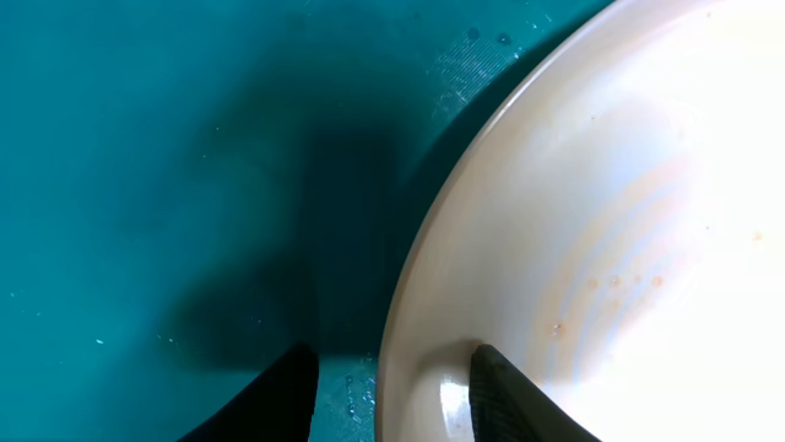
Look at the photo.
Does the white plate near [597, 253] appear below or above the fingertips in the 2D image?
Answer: above
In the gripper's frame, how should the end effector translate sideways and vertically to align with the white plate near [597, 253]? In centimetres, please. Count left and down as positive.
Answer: [-5.0, -2.4]
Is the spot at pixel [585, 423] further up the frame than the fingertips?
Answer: no
